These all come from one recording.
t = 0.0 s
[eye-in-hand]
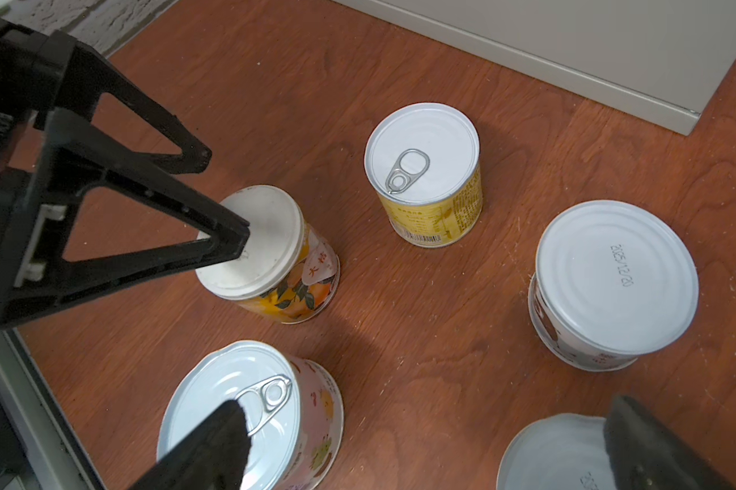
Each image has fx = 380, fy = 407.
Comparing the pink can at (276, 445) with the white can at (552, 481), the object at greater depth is the pink can.
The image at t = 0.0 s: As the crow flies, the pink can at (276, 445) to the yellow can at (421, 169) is 15.6cm.
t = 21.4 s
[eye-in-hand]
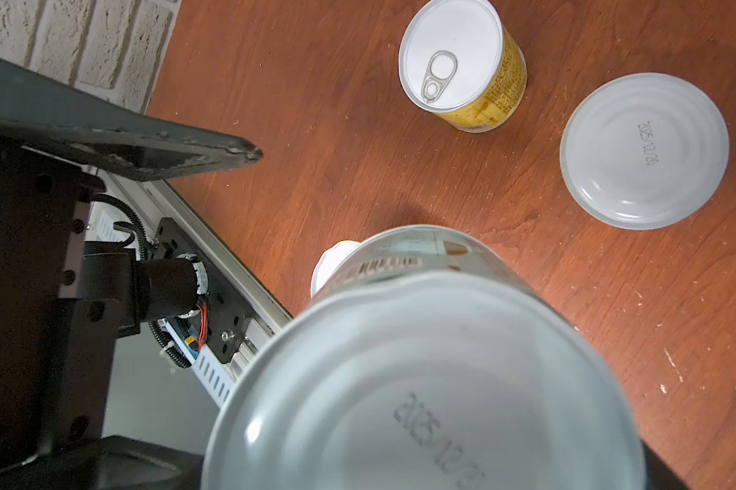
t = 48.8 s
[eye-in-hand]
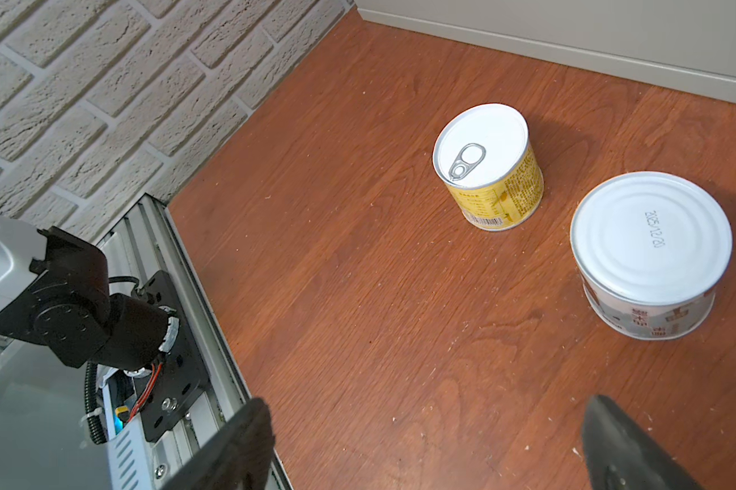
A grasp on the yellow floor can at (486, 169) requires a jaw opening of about 6.8cm.
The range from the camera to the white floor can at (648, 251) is 20.2cm.
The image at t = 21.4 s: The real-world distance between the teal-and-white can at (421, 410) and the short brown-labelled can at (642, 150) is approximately 18.1cm.
